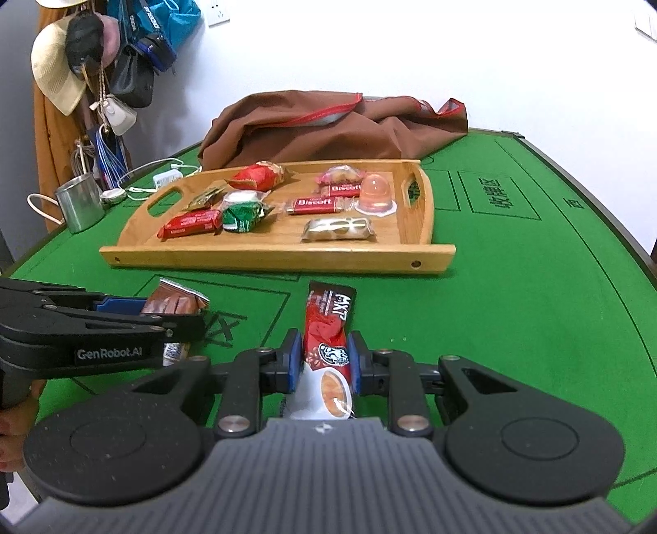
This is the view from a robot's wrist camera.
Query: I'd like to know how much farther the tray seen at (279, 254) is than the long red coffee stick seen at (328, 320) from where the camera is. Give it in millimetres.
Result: Approximately 97mm
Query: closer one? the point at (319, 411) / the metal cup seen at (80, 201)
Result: The point at (319, 411)
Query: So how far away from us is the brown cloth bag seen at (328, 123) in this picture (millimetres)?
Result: Approximately 430mm
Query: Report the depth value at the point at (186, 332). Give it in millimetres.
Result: Approximately 163mm
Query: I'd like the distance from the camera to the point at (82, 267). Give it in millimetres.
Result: Approximately 321mm
